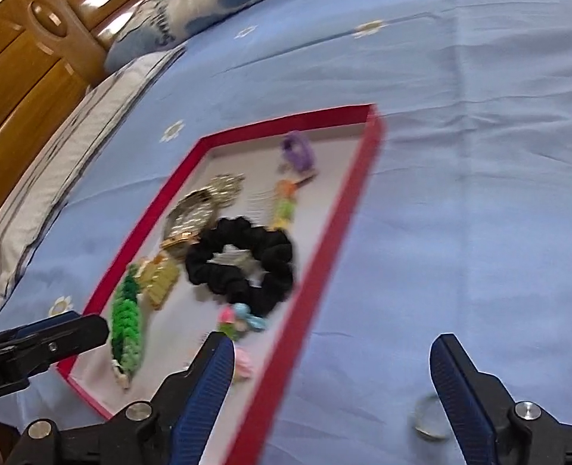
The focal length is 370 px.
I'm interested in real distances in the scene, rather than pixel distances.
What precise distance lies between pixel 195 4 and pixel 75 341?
0.94m

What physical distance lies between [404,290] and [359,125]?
0.16m

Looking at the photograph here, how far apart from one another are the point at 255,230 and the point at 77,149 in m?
0.63

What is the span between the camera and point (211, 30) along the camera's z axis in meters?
0.85

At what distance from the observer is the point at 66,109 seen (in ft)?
3.18

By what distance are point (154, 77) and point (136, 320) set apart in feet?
2.39

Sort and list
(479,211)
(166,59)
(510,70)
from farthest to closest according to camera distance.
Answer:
(166,59), (510,70), (479,211)

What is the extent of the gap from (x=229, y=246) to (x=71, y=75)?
3.615 feet

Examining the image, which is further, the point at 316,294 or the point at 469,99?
the point at 469,99

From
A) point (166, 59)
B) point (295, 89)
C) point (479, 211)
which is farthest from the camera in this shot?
point (166, 59)

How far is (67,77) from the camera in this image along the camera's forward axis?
964mm

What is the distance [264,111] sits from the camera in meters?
0.41

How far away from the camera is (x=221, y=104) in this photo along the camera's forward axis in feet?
1.61

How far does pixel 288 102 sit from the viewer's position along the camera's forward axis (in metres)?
0.40

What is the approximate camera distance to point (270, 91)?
438mm

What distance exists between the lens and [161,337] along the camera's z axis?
0.857 feet

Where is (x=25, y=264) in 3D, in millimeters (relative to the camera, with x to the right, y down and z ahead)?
(-475, 52, 541)

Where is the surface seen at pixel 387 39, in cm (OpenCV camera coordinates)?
(11.5, -23.1, 38.2)

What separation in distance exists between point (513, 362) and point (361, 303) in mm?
89

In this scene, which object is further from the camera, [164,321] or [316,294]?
[164,321]

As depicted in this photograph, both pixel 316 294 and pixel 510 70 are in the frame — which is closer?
pixel 316 294

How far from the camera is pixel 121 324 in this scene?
0.26 m

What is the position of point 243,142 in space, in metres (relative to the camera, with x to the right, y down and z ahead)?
(-0.044, -0.092, 0.370)
